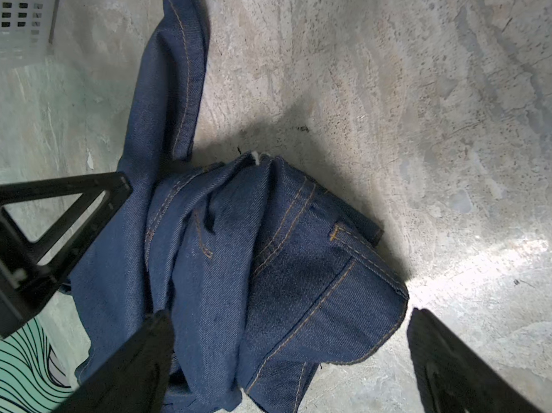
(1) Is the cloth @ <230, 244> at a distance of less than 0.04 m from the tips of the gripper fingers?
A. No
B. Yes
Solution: A.
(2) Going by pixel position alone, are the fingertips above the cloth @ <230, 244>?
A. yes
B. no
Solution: B.
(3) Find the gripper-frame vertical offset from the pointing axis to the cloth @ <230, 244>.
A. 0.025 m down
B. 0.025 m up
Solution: A.
